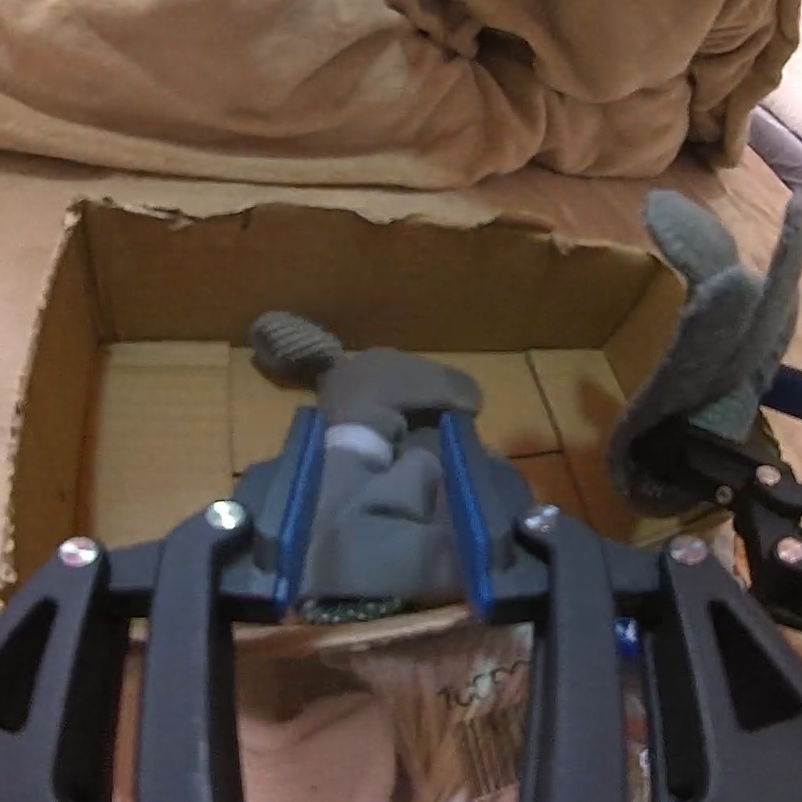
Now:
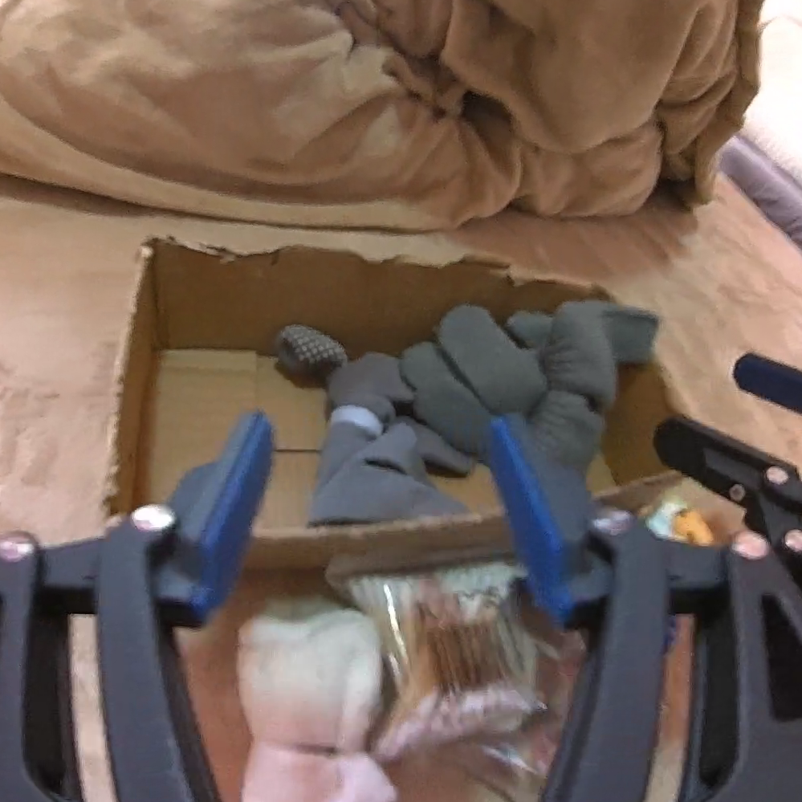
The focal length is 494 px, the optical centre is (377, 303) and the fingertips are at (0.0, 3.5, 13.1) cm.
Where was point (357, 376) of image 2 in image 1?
[358, 379]
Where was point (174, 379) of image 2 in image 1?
[124, 379]
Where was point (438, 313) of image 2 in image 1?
[462, 290]
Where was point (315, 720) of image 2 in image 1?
out of view
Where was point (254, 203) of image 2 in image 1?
[233, 159]
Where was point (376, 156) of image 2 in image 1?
[378, 101]
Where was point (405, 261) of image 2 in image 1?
[420, 221]
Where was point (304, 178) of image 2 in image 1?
[292, 127]
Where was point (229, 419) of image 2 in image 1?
[197, 427]
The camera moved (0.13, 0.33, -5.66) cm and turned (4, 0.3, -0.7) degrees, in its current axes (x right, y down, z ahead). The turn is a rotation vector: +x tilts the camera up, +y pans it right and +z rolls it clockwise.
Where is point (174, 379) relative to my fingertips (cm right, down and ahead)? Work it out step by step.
Match in image 1: (124, 379)
Lens distortion: too large to triangulate
Depth by eye ≈ 21.7 cm
Right of the camera ≈ -9.5 cm
Down from the camera ≈ 3.6 cm
Offset = (right, down, depth) − fingertips = (-9.5, 3.6, 21.7) − (0.0, 3.5, 13.1) = (-9.5, 0.1, 8.6) cm
Is that point where the fingertips would close? no
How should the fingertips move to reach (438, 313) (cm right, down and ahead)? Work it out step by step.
Match in image 1: (462, 290)
Lens distortion: small
Corrected for the turn = (462, 290) rotated by (-4, -0.3, 0.7) degrees = (459, 326)
Disparity in x = 459 − 438 = 21 px
Pixels from centre = 459 − 377 = 82 px
Depth = (focal length × move right − pixels from centre × move ahead) ÷ disparity = (494 × 0.13 − 82 × (-5.66)) ÷ 21 = (64.22 − (-464.12)) ÷ 21 = 528.34 ÷ 21 = 25.2 cm
Right of the camera = (x − centre x) × depth ÷ focal length = (438 − 377) × 25.2 ÷ 494 = 3.1 cm
Down from the camera = (y − centre y) × depth ÷ focal length = (313 − 303) × 25.2 ÷ 494 = 0.5 cm
Offset = (right, down, depth) − fingertips = (3.1, 0.5, 25.2) − (0.0, 3.5, 13.1) = (3.1, -3.0, 12.1) cm
Is that point where the fingertips would close? no
